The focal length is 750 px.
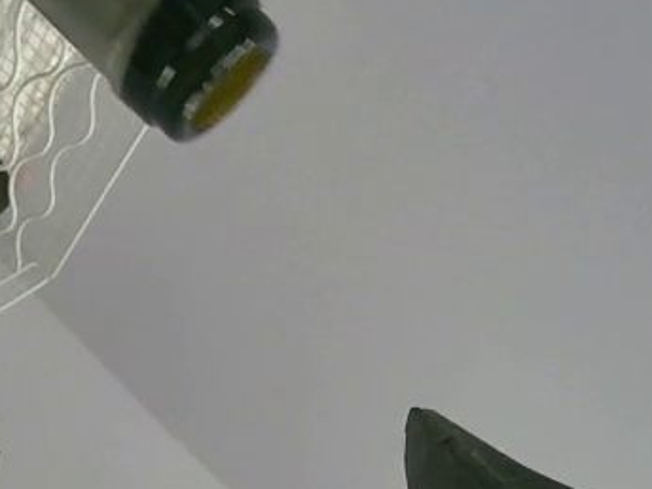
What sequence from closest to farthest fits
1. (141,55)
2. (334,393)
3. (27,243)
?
1. (141,55)
2. (27,243)
3. (334,393)

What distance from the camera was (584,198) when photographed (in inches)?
26.79

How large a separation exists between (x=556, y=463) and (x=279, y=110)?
0.44 meters

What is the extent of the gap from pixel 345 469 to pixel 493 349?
0.22m

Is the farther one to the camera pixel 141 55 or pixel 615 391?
pixel 615 391

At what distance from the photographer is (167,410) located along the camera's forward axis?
0.88 meters

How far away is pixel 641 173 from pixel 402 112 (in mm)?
208

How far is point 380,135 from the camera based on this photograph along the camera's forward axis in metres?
0.72

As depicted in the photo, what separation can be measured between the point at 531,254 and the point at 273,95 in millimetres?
285

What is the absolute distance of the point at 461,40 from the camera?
0.68m

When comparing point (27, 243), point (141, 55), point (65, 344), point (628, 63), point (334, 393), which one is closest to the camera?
point (141, 55)

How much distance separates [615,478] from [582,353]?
0.13m

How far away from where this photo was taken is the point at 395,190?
73.0 cm

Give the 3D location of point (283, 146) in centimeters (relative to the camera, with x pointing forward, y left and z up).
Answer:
(75.3, 4.4, 9.6)

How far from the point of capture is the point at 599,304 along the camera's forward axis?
0.70 metres

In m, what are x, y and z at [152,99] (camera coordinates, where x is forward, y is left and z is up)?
(0.125, 0.029, 0.024)

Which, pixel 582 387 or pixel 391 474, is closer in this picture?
pixel 582 387

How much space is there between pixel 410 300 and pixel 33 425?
420 millimetres

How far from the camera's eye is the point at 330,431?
81.9 centimetres

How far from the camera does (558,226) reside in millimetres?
692

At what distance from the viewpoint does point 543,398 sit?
73.6 cm

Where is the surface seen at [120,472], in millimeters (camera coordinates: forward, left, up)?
(793, 230, -255)

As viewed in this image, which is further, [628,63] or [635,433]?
[635,433]
